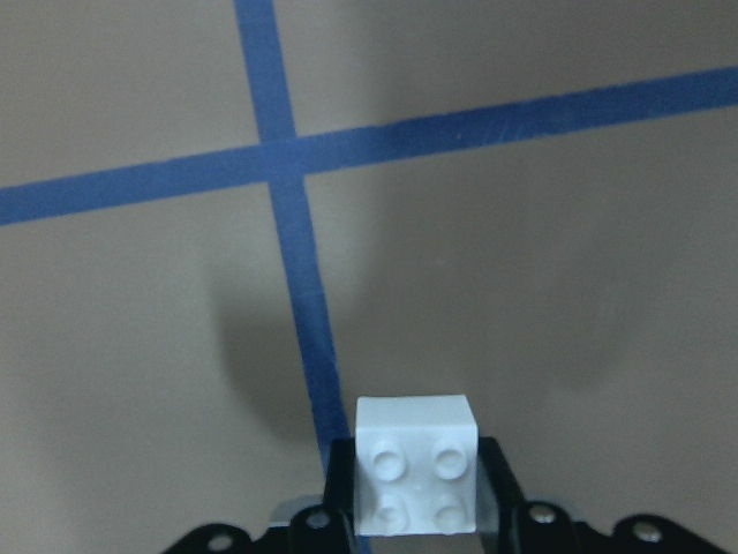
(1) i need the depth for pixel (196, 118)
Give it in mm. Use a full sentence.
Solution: Pixel (196, 118) lies at roughly 147 mm from the camera.
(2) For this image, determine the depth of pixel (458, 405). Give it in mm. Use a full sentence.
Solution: The depth of pixel (458, 405) is 158 mm.
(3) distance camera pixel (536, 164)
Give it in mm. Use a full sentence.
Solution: Pixel (536, 164) sits 149 mm from the camera.
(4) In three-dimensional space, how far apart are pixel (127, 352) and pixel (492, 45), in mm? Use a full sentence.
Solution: distance from pixel (127, 352) to pixel (492, 45) is roughly 138 mm
